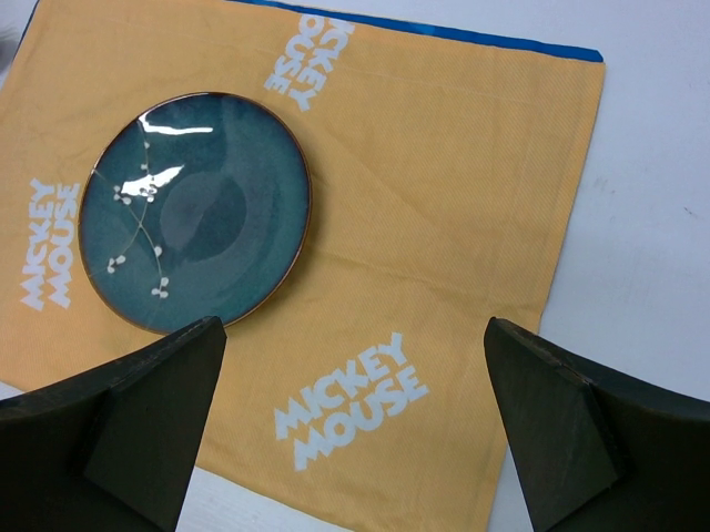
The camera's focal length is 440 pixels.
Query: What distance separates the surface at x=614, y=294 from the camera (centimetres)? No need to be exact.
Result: 32 centimetres
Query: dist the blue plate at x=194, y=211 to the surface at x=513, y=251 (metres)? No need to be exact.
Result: 0.27 metres
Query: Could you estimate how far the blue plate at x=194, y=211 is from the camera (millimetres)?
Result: 386 millimetres
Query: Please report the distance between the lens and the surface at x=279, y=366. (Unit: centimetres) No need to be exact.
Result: 35 centimetres
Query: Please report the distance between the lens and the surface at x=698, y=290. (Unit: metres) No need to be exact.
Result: 0.31 metres
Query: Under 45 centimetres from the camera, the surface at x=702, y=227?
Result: Yes
